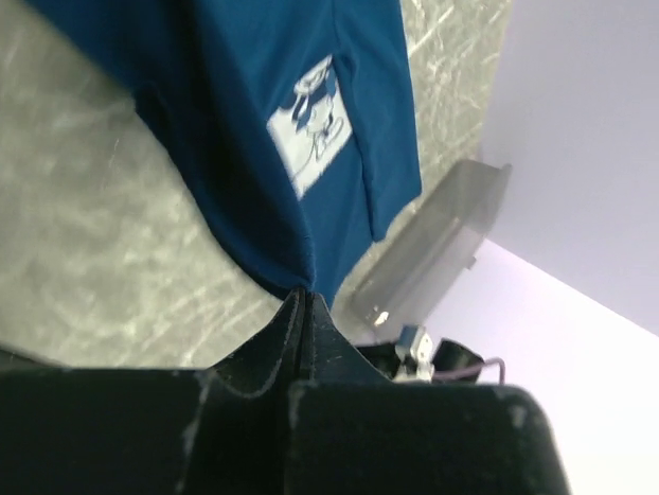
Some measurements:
Length of the straight line joining the cloth at (x=295, y=100) and point (x=172, y=81) (millimeters)? No need to be exact.
140
Length of the straight line joining point (x=7, y=236) and point (x=572, y=388) (millimeters)? No need to be exact.
997
Length of the straight line joining point (x=81, y=360) and point (x=27, y=276) (millimeters)? No need to be exact.
105
Length of the straight line joining point (x=460, y=148) and point (x=158, y=259) (millimeters)? No need to be exact.
618
The cloth at (x=295, y=100) nearer to the lens than point (x=572, y=388)? True or false?
true
